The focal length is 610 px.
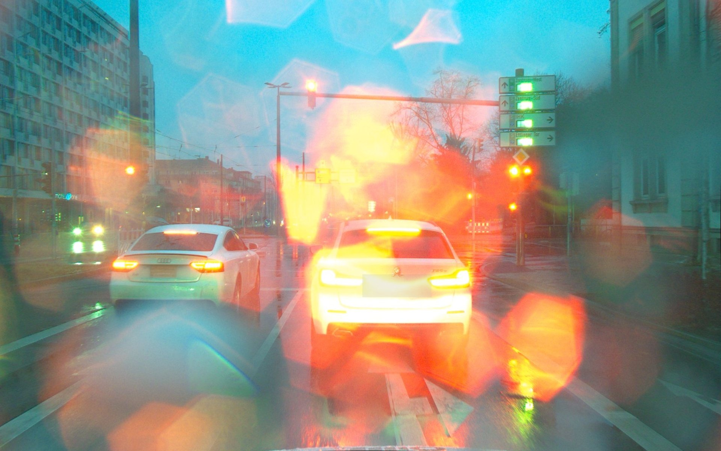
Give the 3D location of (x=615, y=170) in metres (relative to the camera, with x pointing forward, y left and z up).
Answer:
(19.15, -7.87, 1.55)

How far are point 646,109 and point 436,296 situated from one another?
53.4 feet

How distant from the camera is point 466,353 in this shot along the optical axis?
6116 millimetres

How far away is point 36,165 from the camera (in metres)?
73.9

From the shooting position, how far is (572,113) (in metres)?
19.4

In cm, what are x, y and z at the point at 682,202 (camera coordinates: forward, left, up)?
(1769, -923, 54)

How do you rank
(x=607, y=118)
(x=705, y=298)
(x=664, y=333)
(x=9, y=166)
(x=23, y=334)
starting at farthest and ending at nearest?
(x=9, y=166) → (x=607, y=118) → (x=705, y=298) → (x=664, y=333) → (x=23, y=334)

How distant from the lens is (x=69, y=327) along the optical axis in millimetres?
8350

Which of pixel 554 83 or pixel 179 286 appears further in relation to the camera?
pixel 554 83

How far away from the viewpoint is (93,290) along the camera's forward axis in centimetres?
822

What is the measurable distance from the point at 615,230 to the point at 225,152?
36376 mm

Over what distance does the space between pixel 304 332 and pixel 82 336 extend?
145 inches

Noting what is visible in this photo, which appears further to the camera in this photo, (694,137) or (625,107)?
(625,107)

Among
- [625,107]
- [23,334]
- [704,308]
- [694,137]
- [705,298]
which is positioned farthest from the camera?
[625,107]

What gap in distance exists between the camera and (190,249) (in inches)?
337

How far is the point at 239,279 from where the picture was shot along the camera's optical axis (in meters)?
9.01

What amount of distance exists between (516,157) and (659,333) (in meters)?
12.2

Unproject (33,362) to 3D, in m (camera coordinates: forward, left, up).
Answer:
(6.47, 3.55, -1.43)

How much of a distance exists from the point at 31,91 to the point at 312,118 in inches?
1336

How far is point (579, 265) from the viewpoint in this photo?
19.4 m

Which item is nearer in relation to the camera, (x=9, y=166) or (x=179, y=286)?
(x=179, y=286)

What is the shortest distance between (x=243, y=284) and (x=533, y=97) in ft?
45.2

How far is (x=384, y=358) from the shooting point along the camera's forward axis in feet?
20.1
